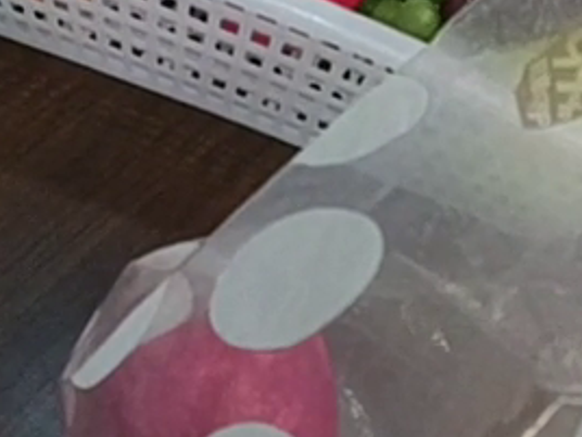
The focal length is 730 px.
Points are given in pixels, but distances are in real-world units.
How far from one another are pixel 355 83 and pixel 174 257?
0.287 ft

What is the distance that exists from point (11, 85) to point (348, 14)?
15.5 cm

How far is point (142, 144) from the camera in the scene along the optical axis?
0.929 ft

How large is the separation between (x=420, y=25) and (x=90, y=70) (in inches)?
5.38

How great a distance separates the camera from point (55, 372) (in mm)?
231

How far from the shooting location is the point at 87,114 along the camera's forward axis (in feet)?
0.932

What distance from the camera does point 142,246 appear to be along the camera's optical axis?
0.859 ft

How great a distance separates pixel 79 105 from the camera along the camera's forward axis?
28.5 centimetres

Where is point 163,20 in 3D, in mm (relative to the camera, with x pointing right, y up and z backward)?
(-43, 64, -234)

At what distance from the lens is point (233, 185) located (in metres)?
0.284

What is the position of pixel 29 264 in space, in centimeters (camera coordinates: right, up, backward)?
(-9.2, -1.3, -24.8)

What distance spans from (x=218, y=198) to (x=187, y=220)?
15 millimetres

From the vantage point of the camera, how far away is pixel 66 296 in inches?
9.67

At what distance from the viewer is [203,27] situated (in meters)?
0.229

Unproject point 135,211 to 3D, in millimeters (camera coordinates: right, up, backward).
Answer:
(-57, 3, -268)

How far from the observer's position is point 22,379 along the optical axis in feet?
0.747
